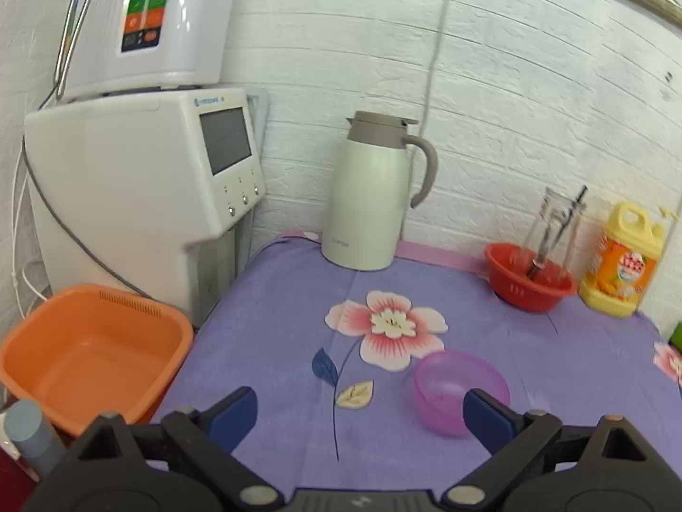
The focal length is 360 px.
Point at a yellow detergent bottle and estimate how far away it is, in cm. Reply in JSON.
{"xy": [622, 266], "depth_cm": 57.5}
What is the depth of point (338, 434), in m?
0.312
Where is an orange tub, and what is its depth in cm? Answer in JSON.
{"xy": [88, 352], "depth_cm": 52.1}
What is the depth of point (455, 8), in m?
0.452
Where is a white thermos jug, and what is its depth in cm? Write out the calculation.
Position in the image: (373, 190)
Edge pixels: (332, 185), (422, 202)
Size in the image = sqrt((422 - 332)**2 + (202 - 185)**2) = 92 px
Actual size ~ 14.7 cm
Depth = focal length * actual size / size in the image = 360 * 14.7 / 92 = 57.5 cm
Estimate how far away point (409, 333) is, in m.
0.465
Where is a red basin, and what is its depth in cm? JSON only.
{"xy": [528, 284], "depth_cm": 52.3}
